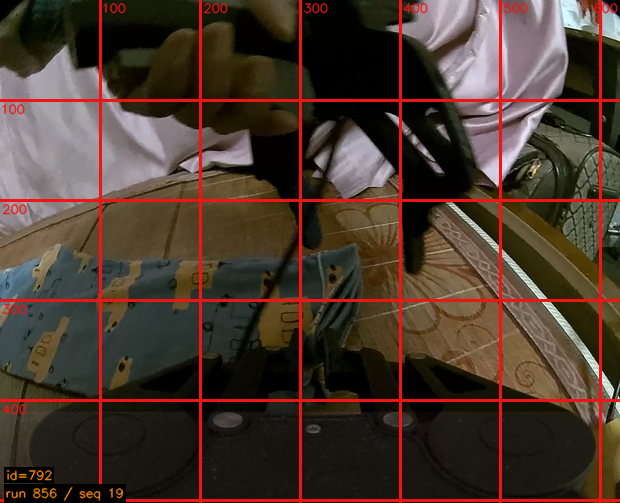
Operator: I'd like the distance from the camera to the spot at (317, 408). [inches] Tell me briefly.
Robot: About 7 inches from the camera.
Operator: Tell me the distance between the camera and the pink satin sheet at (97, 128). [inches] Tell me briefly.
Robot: Looks like 14 inches.
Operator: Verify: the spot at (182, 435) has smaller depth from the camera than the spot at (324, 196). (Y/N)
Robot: Y
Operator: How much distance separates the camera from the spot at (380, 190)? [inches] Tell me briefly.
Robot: Looks like 16 inches.
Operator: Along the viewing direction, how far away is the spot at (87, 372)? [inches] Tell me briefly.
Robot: Roughly 7 inches from the viewpoint.
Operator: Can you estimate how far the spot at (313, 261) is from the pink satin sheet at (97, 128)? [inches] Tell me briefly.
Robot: Close to 18 inches.
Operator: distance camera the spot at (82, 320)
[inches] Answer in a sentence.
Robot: That's 9 inches.
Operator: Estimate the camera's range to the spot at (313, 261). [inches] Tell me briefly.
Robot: 10 inches.
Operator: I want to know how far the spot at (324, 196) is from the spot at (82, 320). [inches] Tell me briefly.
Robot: Close to 14 inches.
